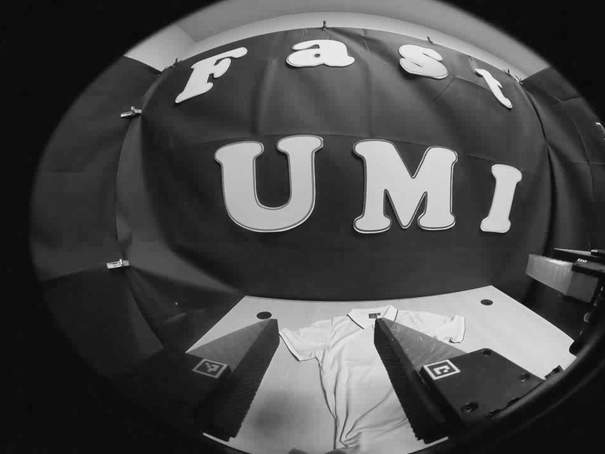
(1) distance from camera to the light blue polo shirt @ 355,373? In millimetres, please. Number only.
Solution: 329
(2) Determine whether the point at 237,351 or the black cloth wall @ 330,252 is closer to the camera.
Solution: point at 237,351
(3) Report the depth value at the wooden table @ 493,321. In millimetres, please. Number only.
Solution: 352
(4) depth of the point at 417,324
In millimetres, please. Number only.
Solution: 479
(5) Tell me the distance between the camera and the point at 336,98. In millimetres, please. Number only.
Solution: 517
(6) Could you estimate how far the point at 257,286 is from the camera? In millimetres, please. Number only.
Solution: 712
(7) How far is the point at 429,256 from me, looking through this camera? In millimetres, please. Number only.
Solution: 577
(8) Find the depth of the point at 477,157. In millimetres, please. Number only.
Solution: 467
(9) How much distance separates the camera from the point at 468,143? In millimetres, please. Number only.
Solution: 464
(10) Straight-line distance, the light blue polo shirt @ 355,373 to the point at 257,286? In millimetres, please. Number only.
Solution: 487
